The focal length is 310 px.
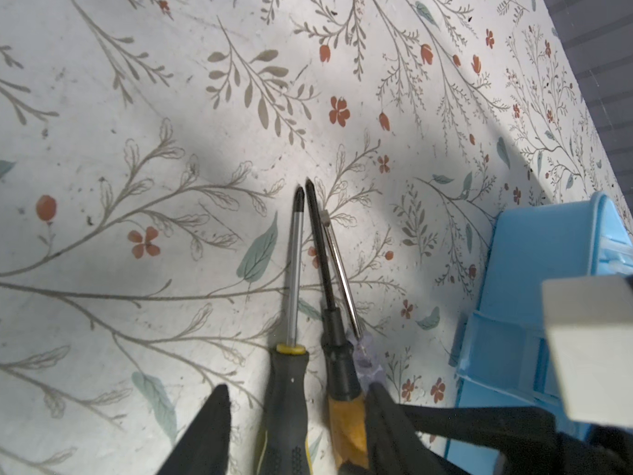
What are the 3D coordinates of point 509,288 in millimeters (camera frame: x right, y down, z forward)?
(151, 37, 258)

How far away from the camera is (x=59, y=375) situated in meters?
0.104

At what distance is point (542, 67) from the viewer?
37.0 centimetres

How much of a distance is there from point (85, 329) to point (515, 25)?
1.422 feet

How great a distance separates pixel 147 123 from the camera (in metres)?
0.120

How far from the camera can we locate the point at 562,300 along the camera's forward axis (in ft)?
0.311

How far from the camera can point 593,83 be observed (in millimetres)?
483

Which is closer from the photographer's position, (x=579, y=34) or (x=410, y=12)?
(x=410, y=12)

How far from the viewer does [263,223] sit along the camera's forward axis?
15.2 centimetres

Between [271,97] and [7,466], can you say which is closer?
[7,466]

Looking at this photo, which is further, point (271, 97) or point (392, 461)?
point (271, 97)

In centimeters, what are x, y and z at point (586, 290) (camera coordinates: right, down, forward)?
(7.6, 1.4, 9.4)

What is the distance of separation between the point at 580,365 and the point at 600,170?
0.565m

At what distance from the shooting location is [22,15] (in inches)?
3.79

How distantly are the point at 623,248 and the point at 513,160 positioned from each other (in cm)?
11.0

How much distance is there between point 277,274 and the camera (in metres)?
0.157

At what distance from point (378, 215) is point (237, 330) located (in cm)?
11.0
